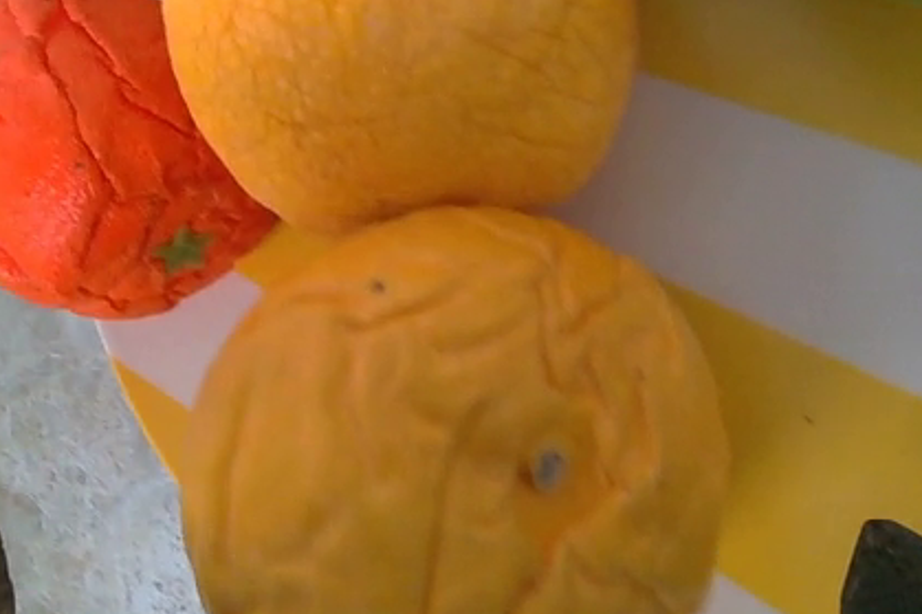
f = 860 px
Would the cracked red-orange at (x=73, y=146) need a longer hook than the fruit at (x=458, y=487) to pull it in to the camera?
yes
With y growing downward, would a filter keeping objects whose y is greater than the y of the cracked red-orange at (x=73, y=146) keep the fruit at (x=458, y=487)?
yes
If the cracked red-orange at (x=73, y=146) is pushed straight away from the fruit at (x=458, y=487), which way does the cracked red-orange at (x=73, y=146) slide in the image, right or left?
left
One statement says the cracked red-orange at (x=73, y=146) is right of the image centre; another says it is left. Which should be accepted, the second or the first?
the second
